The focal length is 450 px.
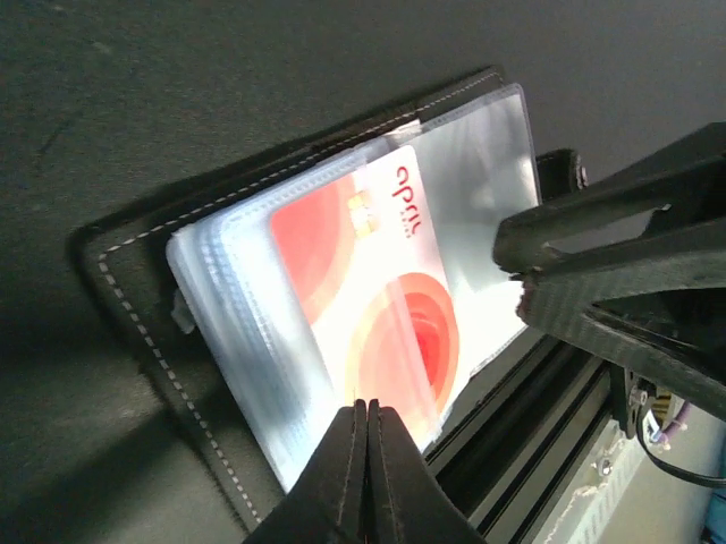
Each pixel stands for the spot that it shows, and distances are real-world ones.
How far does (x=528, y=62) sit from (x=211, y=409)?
0.179 metres

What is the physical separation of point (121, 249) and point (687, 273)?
4.87 inches

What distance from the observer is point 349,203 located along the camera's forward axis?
0.115m

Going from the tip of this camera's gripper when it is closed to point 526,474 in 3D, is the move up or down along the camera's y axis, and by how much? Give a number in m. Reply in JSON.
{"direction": "down", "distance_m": 0.065}

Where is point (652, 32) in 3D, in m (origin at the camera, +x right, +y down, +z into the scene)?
(0.185, -0.156, 0.282)

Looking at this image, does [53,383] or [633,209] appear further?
[633,209]

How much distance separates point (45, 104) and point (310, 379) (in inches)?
3.05

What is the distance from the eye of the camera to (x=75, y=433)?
0.086 m

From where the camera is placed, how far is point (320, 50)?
116 mm

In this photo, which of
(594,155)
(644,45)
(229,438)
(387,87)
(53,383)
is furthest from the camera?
(644,45)

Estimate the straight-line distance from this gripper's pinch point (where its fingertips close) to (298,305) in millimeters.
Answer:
32

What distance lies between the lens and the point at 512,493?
20.8 cm

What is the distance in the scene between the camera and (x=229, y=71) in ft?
0.329

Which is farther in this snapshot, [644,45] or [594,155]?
[644,45]

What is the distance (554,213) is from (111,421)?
12.2 centimetres

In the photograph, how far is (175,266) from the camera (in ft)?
0.289

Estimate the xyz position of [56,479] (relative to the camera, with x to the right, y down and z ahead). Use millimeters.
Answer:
(-60, 39, 85)

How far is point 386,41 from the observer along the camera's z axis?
0.131 meters

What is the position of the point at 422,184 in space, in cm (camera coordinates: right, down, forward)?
(1.8, -2.8, 13.4)

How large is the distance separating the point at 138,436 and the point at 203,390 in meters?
0.016

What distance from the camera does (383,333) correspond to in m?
0.125

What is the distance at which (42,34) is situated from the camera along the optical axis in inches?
3.04

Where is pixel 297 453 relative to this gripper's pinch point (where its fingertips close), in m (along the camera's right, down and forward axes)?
(-0.017, 0.011, 0.014)

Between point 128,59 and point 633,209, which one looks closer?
point 128,59

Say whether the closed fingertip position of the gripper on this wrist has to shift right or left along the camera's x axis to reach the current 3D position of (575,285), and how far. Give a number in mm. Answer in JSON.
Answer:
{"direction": "right", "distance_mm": 52}

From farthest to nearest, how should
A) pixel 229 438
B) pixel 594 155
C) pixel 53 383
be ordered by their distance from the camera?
pixel 594 155
pixel 229 438
pixel 53 383

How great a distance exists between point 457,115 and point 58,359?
12.8 centimetres
